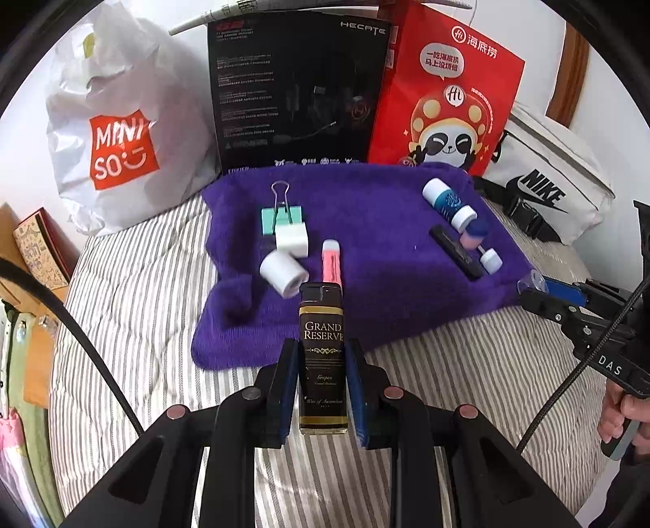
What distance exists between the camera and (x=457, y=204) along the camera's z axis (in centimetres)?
26.5

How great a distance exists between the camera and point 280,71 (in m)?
0.206

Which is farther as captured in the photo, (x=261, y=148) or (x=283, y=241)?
(x=261, y=148)

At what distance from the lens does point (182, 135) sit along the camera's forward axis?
210 mm

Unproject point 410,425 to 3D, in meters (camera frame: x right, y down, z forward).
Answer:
(0.027, 0.043, 0.062)

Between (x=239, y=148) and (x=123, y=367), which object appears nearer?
(x=123, y=367)

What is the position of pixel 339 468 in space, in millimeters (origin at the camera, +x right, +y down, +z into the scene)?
(14, 132, 140)

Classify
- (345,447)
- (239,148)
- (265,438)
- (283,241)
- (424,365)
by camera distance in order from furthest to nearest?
(239,148), (283,241), (424,365), (345,447), (265,438)

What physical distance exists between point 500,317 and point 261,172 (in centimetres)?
31.8

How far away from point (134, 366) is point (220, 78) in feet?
1.017

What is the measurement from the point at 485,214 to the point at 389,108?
0.621 ft

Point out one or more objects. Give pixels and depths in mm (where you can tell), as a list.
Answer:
- black Grand Reserve lighter (322, 358): 115 mm
- white tape roll (283, 273): 196 mm
- purple towel (374, 227): 272 mm
- white charger (291, 241): 217 mm
- white Miniso bag (121, 137)
- pink highlighter (331, 260): 223 mm

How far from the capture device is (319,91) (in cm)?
23.7

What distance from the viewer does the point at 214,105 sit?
221mm

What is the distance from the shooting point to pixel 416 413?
0.067m

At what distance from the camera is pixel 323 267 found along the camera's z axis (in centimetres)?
22.2

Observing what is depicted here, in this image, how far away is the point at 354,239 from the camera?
0.846 ft

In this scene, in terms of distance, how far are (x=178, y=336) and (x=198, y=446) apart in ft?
0.493
